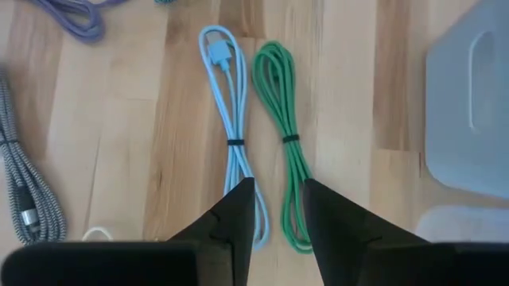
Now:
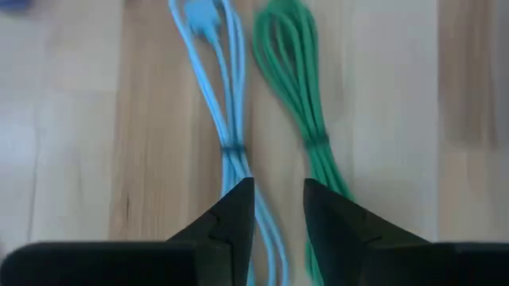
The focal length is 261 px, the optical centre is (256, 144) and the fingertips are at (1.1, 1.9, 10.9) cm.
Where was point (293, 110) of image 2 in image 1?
[278, 120]
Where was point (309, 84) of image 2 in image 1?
[288, 105]
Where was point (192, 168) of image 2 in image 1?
[206, 152]
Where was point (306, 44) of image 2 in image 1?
[287, 78]
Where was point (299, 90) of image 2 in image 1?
[281, 108]
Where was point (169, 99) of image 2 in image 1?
[193, 105]
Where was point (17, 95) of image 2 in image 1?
[88, 100]
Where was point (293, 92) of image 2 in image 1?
[277, 109]
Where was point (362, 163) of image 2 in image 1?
[321, 157]
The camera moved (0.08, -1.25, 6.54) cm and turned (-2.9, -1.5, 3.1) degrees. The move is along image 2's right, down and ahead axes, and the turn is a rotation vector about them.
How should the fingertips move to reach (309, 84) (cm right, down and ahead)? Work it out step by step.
Match in image 1: (288, 105)
Lens distortion: small, but there's too little parallax to triangulate reliably
Depth by eye ≈ 12.7 cm
Right of the camera = (x − centre x) × depth / focal length = (309 − 256) × 12.7 / 261 = 2.6 cm
Down from the camera = (y − centre y) × depth / focal length = (84 − 144) × 12.7 / 261 = -2.9 cm
Offset = (right, down, depth) − fingertips = (2.6, -2.9, 12.7) − (1.1, 1.9, 10.9) = (1.5, -4.8, 1.8) cm
Is that point where the fingertips would close? no
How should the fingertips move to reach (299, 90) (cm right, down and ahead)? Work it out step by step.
Match in image 1: (281, 108)
Lens distortion: small
Without the rotation = (281, 108) rotated by (2.9, 1.5, -3.1) degrees = (286, 93)
Disparity in x = 286 − 299 = -13 px
Pixels from centre = 286 − 256 = 30 px
Depth = (focal length × move right − pixels from centre × move ahead) / disparity = (261 × 0.08 − 30 × 6.54) / (-13) = (20.88 − 196.2) / (-13) = -175.32 / (-13) = 13.5 cm
Right of the camera = (x − centre x) × depth / focal length = (299 − 256) × 13.5 / 261 = 2.2 cm
Down from the camera = (y − centre y) × depth / focal length = (90 − 144) × 13.5 / 261 = -2.8 cm
Offset = (right, down, depth) − fingertips = (2.2, -2.8, 13.5) − (1.1, 1.9, 10.9) = (1.1, -4.7, 2.6) cm
Is that point where the fingertips would close? no
